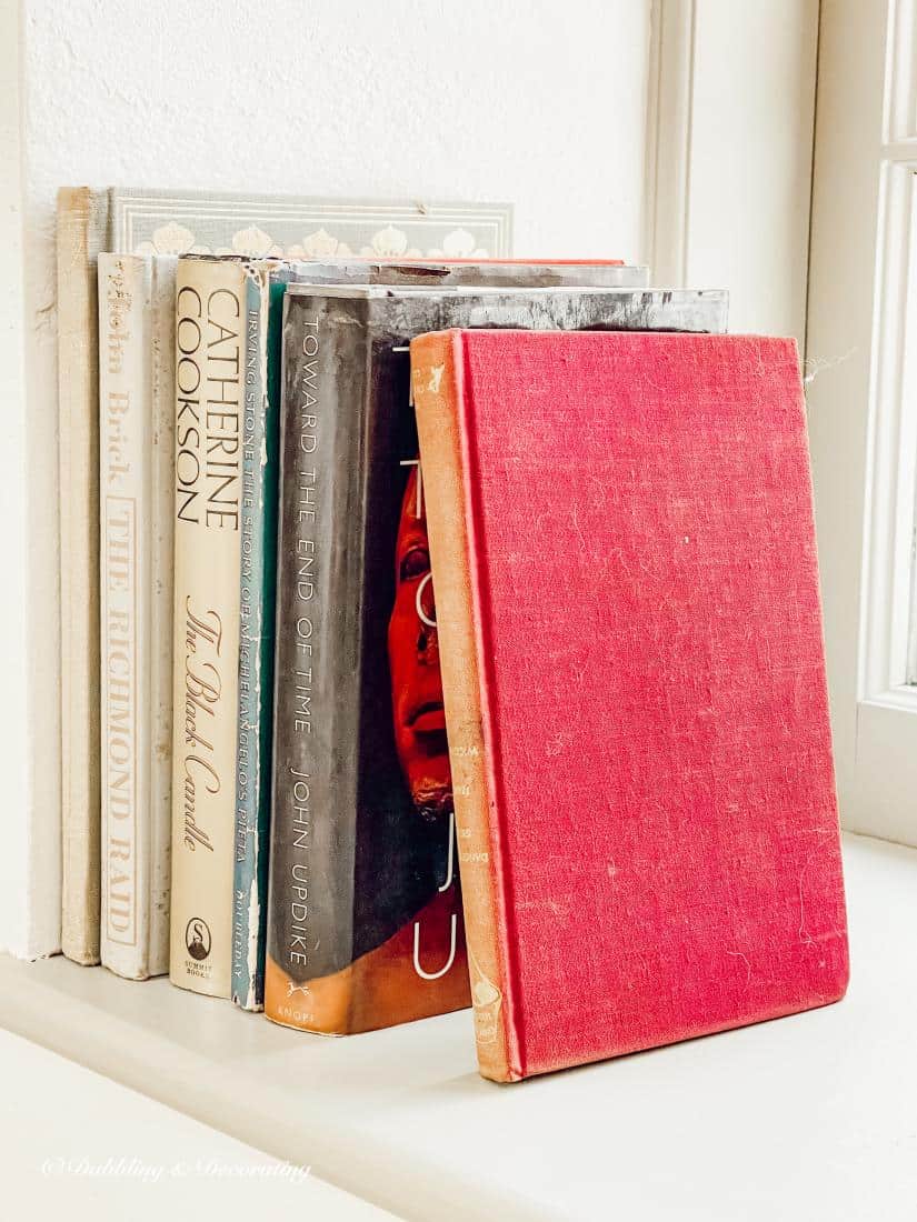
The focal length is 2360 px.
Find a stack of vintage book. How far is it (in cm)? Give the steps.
Position in the image: (456, 715)
Edges: (71, 196), (749, 1021)
Apparent size = √((749 − 71)² + (1021 − 196)²) = 1068 px
True size ≈ 31.5 cm
Distance from the camera = focal length × true size / apparent size = 2360 × 31.5 / 1068 = 69.6 cm
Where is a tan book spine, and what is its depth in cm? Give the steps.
Position in the image: (76, 566)
Edges: (82, 187), (88, 963)
Apparent size = √((88 − 82)² + (963 − 187)²) = 776 px
True size ≈ 23.9 cm
Distance from the camera = focal length × true size / apparent size = 2360 × 23.9 / 776 = 72.7 cm
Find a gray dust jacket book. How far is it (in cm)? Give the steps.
Position in the image: (376, 651)
Edges: (327, 1030), (425, 291)
Apparent size = √((425 − 327)² + (1030 − 291)²) = 745 px
True size ≈ 21.7 cm
Distance from the camera = focal length × true size / apparent size = 2360 × 21.7 / 745 = 68.7 cm
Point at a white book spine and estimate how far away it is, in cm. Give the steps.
Position in the image: (206, 619)
Edges: (199, 991), (211, 264)
Apparent size = √((211 − 199)² + (991 − 264)²) = 727 px
True size ≈ 21.9 cm
Distance from the camera = focal length × true size / apparent size = 2360 × 21.9 / 727 = 71.1 cm
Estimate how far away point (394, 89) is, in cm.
80.0
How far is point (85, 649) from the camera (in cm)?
72.9
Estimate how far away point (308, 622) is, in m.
0.68
